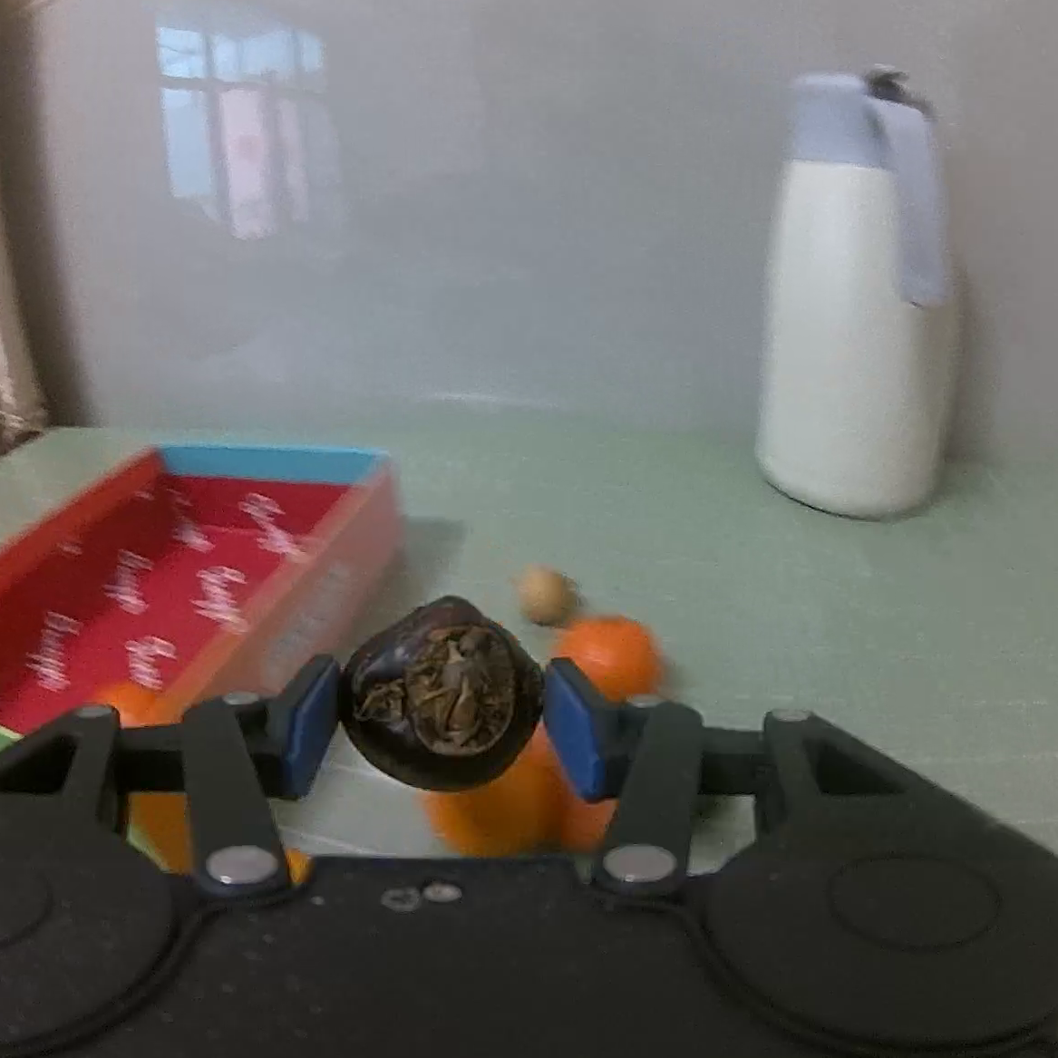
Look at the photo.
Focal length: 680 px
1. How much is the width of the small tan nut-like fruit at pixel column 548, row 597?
30 millimetres
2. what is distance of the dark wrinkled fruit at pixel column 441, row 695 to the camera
129 millimetres
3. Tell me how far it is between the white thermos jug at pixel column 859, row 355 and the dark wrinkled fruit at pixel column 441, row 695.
335 millimetres
